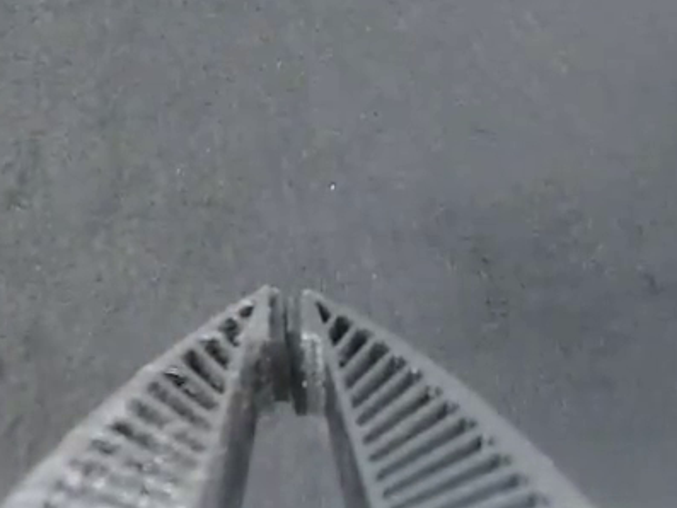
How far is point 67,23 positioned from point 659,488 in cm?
22.8

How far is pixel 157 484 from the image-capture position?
3.56 inches

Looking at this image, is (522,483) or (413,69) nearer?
(522,483)

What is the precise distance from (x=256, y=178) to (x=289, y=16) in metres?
0.061

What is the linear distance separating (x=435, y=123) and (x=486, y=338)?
70 mm

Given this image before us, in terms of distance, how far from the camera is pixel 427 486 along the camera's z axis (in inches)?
3.52

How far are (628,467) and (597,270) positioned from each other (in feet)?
0.183

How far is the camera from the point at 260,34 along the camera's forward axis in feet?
0.836

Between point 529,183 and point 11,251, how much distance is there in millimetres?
156

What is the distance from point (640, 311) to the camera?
0.742 feet

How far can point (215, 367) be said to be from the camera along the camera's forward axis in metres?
0.112

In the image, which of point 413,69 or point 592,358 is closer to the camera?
point 592,358

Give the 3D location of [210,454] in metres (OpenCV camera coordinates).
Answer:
(-0.015, 0.024, 0.095)

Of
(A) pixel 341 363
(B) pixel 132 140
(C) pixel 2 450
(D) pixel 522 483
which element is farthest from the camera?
(B) pixel 132 140

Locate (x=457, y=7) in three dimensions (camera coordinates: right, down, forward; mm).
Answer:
(41, -84, 260)

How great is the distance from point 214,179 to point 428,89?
0.075m

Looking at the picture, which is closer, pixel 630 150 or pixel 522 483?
pixel 522 483

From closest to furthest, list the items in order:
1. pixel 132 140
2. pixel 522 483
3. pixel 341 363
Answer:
pixel 522 483, pixel 341 363, pixel 132 140

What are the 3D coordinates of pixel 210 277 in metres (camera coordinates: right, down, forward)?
(-0.037, 0.007, 0.227)

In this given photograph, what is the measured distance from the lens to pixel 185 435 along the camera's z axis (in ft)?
0.320

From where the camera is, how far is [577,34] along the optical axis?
0.257m

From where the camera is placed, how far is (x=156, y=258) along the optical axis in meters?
0.229

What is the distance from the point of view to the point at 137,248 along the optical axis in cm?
22.9
